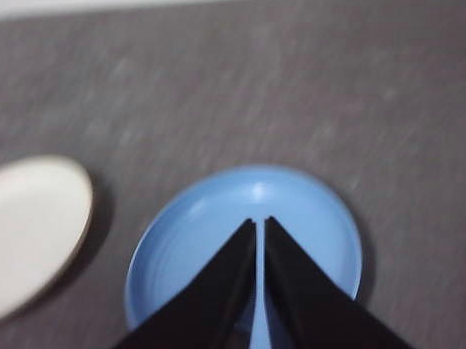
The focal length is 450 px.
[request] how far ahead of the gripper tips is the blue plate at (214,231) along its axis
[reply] ~260 mm
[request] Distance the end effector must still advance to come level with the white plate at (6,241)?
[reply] ~292 mm
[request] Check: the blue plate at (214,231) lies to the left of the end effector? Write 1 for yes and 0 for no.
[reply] 1
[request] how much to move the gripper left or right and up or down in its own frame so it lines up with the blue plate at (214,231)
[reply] 42 mm to the left, 179 mm down
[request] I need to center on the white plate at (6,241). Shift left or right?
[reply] left
